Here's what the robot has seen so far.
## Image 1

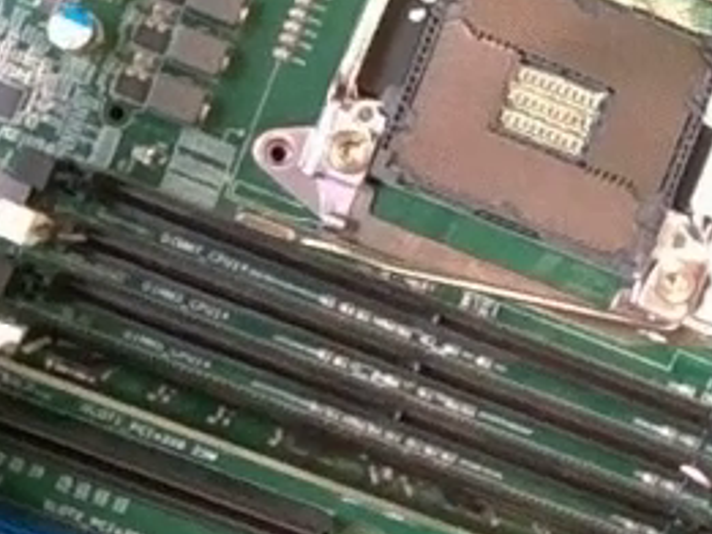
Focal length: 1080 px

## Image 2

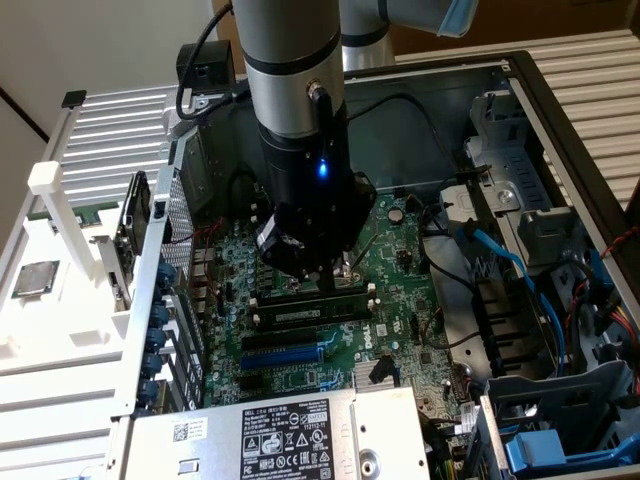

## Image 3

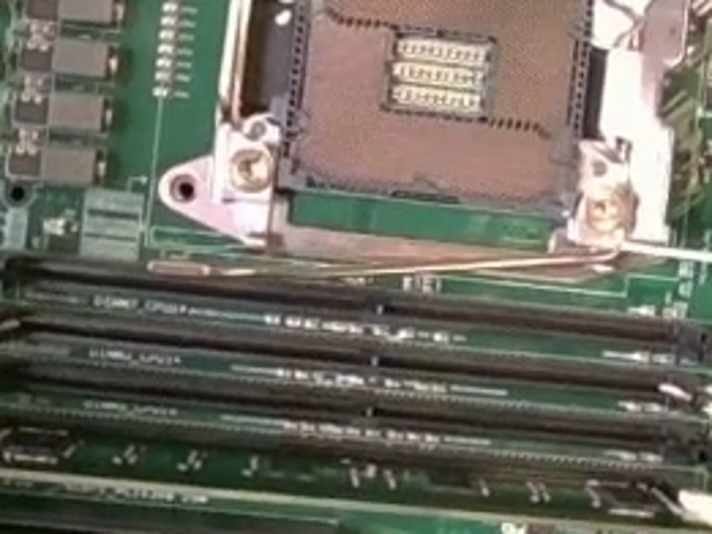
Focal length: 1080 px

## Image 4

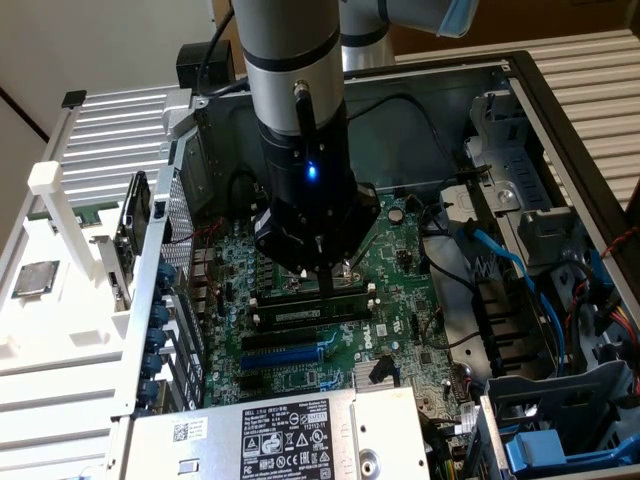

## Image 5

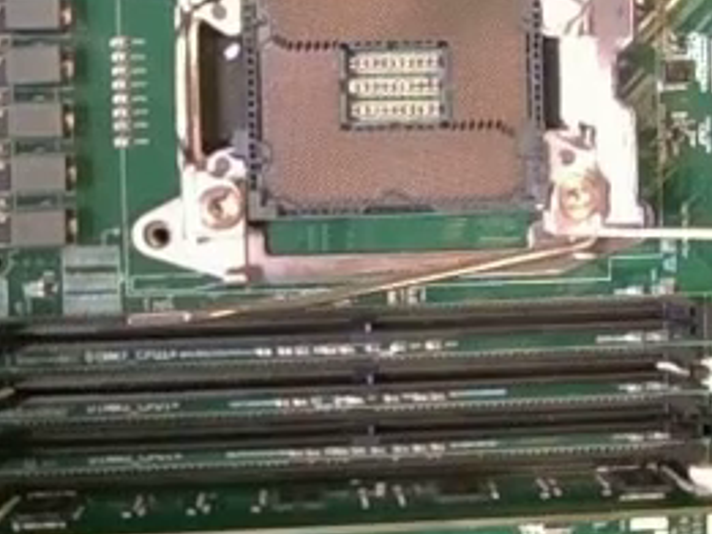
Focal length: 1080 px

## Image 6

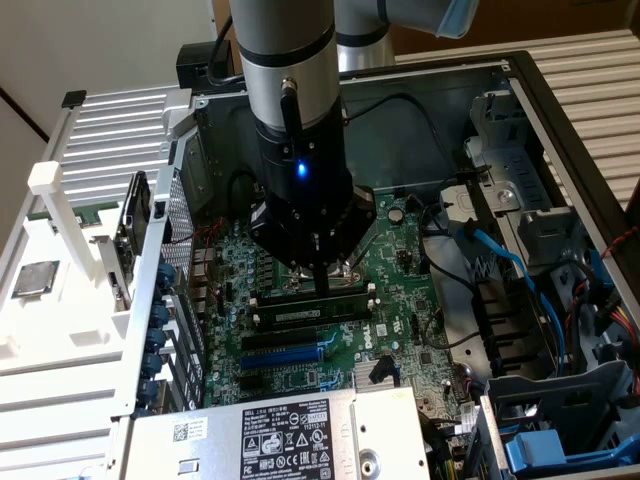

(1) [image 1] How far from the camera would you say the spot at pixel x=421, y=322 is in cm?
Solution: 21.2
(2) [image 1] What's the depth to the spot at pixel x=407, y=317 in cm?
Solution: 21.2
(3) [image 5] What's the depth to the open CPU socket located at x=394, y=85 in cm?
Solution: 21.3
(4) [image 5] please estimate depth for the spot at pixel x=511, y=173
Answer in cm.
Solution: 21.4
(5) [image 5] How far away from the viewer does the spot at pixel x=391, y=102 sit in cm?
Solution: 21.3
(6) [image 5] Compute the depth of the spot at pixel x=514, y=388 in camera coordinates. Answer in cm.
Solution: 21.9
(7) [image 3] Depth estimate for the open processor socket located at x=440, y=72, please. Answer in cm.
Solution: 21.4
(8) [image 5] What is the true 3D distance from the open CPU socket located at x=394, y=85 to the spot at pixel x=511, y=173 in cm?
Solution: 2.9
